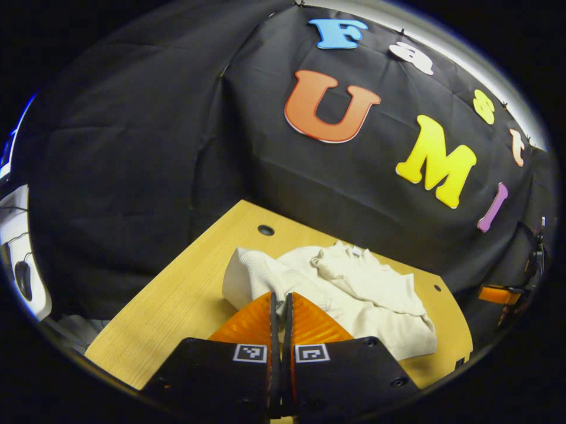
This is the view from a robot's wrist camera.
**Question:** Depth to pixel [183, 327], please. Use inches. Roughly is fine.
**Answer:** 8 inches.

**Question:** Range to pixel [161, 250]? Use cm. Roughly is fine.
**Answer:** 67 centimeters.

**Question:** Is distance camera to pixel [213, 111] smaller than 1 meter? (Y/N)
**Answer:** Y.

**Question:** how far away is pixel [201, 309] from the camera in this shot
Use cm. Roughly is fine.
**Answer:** 24 centimeters.

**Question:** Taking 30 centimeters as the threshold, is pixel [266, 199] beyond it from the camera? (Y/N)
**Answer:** Y.

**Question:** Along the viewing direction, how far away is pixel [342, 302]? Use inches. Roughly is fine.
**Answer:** 13 inches.

